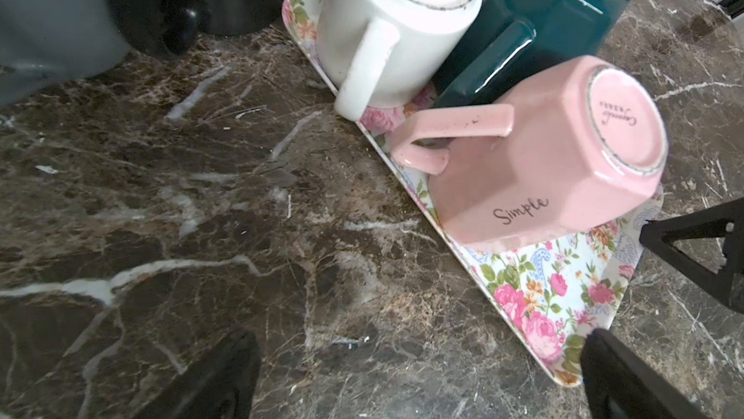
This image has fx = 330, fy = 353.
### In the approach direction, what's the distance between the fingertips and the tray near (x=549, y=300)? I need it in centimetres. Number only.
10.4

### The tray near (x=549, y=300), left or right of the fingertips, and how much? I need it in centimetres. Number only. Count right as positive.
+9.3

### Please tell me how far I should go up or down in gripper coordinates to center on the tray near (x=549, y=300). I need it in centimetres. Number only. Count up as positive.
-9.8

